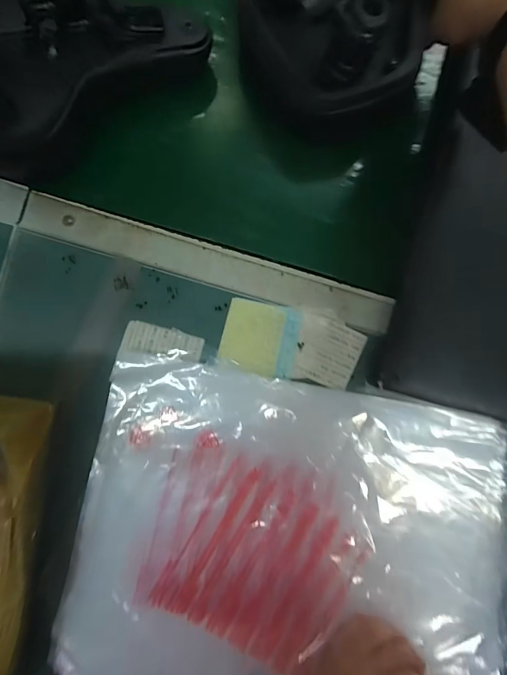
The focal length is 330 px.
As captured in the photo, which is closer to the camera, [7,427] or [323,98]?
[7,427]

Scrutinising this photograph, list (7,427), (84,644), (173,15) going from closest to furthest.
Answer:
(7,427)
(173,15)
(84,644)

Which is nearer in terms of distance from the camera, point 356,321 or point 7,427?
point 7,427

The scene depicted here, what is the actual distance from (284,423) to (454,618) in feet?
0.88

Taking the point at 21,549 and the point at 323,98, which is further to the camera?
the point at 323,98

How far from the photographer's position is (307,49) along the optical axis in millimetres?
299

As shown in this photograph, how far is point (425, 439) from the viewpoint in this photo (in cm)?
33.7

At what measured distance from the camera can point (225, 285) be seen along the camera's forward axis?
0.34m

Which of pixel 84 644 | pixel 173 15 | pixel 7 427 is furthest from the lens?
pixel 84 644

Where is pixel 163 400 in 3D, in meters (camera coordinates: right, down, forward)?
(-0.089, 0.062, 0.325)

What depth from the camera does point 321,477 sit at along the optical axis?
1.106 ft

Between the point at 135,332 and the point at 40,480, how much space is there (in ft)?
0.51

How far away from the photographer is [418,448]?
339mm

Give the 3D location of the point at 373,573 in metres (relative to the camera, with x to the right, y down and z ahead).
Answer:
(0.125, 0.245, 0.342)

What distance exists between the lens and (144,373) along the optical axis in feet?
1.06

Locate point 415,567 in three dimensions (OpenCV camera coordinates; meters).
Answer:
(0.165, 0.236, 0.336)

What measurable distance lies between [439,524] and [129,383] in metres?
0.35

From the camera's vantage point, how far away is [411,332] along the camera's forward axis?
0.34m

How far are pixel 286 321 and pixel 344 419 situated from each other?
0.392ft

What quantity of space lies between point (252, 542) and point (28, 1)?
1.616ft

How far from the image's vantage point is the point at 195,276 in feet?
1.11

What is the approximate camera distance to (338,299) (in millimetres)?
346

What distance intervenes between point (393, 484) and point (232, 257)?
28.4cm
